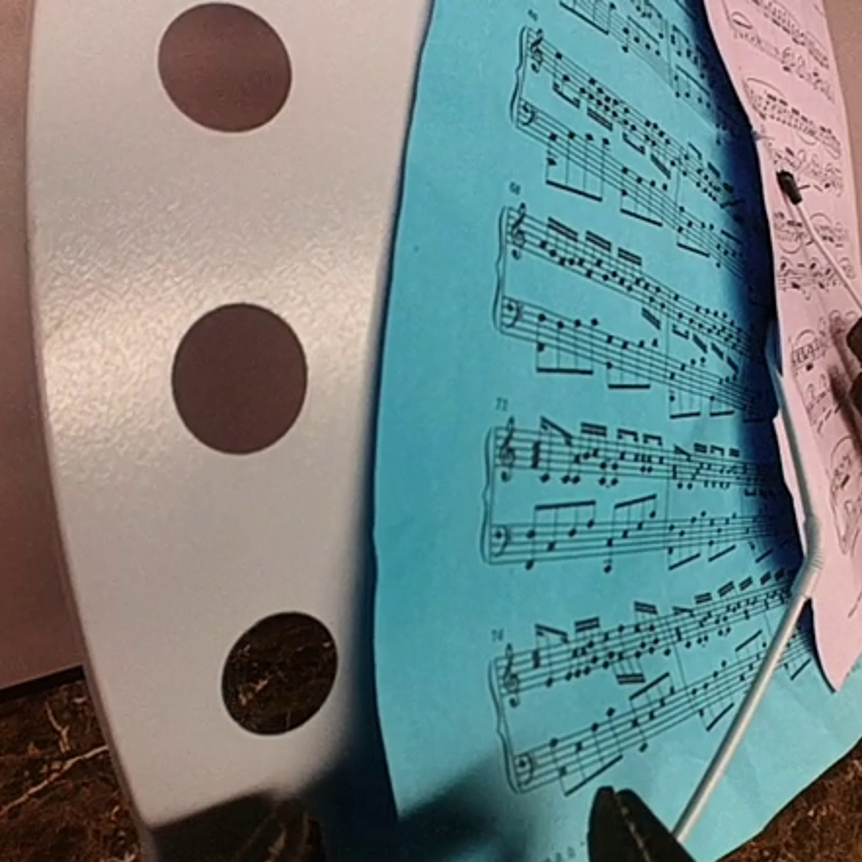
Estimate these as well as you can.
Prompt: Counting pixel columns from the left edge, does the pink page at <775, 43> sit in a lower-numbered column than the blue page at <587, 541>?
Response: no

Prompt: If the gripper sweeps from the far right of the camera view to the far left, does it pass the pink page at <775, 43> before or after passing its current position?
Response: before

